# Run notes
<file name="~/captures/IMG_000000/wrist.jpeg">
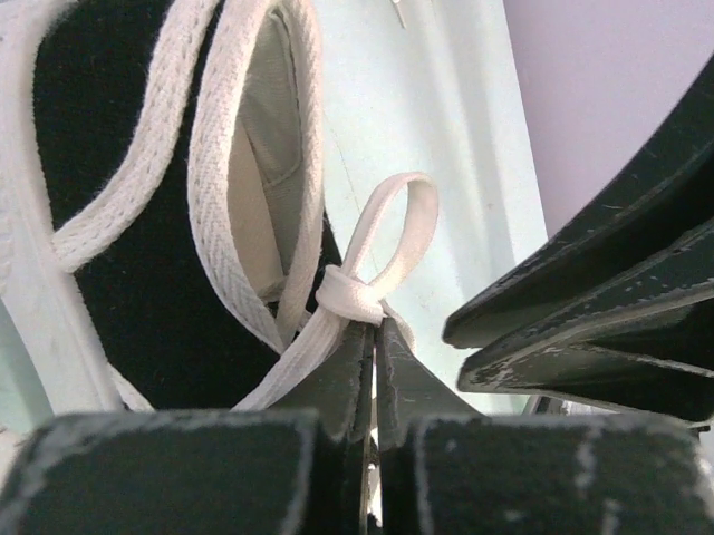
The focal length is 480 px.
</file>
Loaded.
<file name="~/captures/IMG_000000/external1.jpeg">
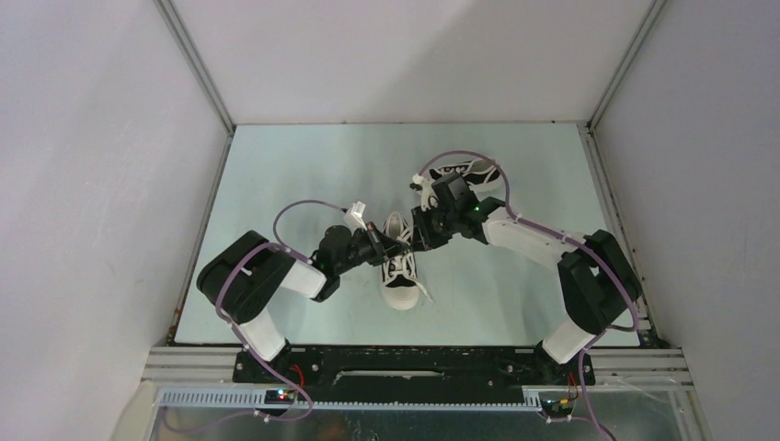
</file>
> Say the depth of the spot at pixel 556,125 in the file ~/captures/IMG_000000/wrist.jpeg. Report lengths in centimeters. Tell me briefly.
65.6 centimeters, roughly.
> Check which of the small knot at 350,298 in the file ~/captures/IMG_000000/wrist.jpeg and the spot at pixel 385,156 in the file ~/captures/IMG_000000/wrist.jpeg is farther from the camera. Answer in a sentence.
The spot at pixel 385,156 in the file ~/captures/IMG_000000/wrist.jpeg is the farther one.
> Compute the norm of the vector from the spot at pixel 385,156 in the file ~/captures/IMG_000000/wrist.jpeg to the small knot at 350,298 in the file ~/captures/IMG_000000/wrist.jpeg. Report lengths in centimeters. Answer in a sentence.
I get 20.0 centimeters.
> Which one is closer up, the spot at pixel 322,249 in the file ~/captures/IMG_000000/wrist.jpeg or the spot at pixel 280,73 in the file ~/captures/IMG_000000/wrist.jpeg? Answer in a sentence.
The spot at pixel 280,73 in the file ~/captures/IMG_000000/wrist.jpeg sits closer.
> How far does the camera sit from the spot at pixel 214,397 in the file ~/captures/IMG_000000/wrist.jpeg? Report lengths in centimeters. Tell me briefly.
Around 10.9 centimeters.
